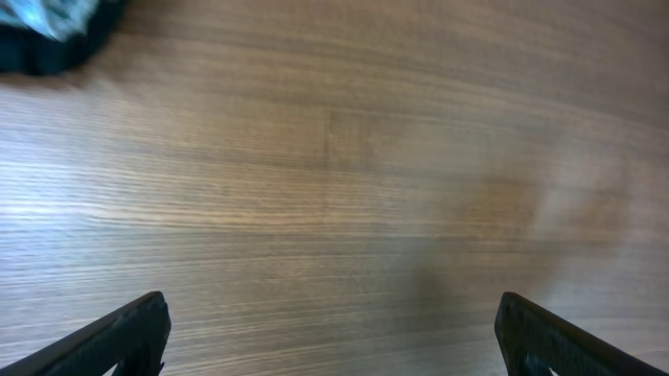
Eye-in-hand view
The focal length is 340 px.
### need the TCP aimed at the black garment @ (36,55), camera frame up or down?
Up, toward the black garment.

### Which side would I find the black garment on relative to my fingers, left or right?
Going by the photo, left.

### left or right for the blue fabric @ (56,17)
Left, judging by the image.

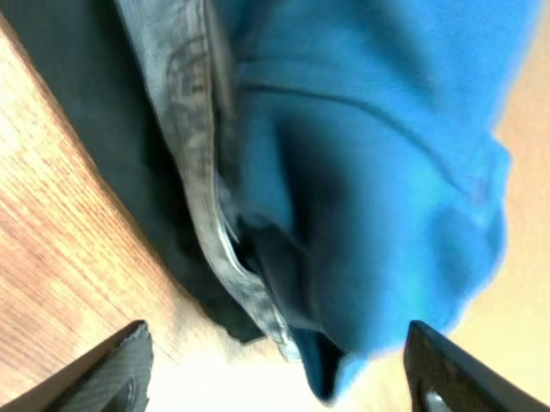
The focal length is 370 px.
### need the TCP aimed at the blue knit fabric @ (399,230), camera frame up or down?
Up, toward the blue knit fabric.

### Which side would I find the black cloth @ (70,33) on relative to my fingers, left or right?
Going by the photo, left.

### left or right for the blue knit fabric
Right, judging by the image.

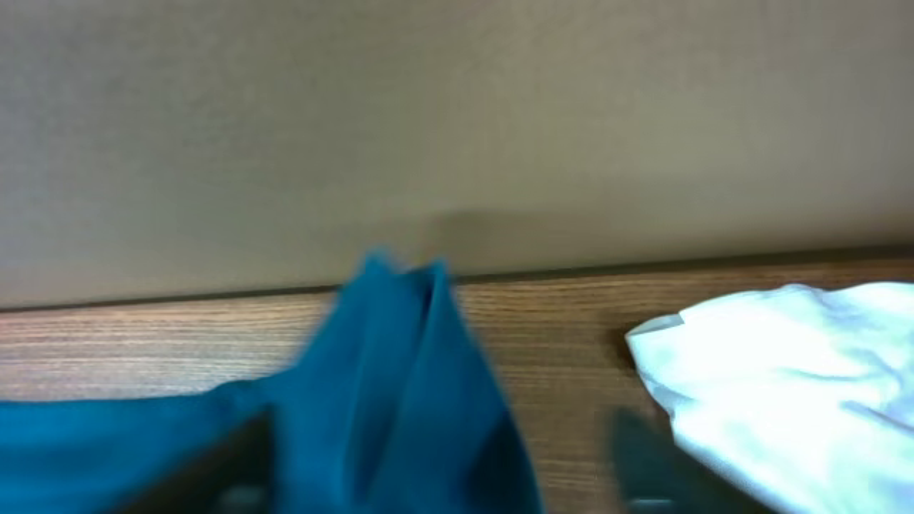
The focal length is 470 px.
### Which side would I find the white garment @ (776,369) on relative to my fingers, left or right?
Going by the photo, right.

